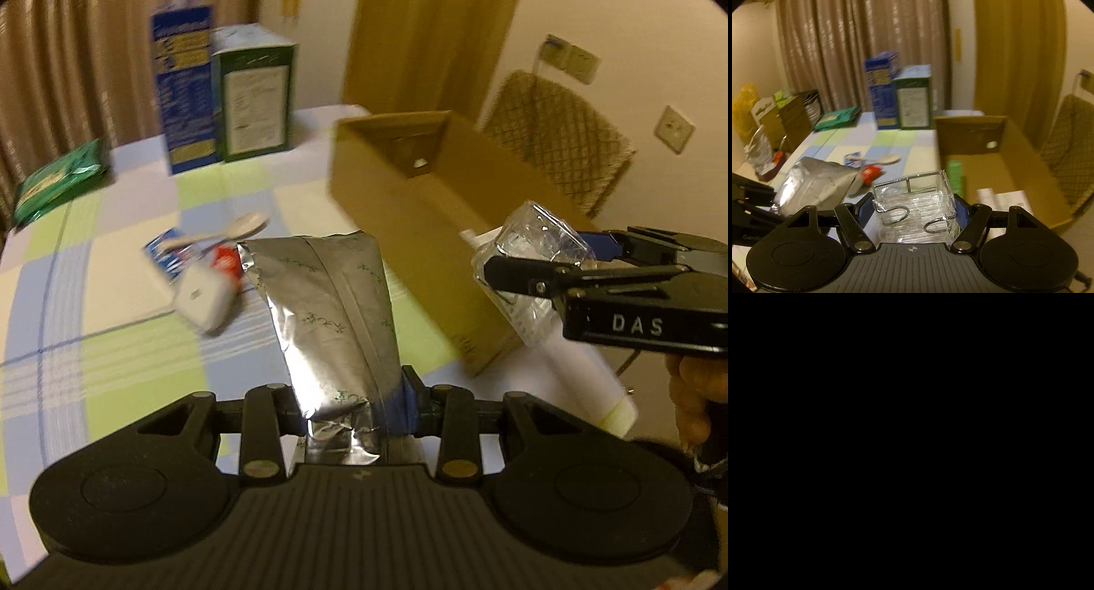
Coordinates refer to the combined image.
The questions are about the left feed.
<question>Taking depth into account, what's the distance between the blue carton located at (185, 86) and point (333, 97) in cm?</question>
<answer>45.7</answer>
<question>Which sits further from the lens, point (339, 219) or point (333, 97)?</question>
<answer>point (333, 97)</answer>
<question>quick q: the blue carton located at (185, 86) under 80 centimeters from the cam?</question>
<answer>yep</answer>
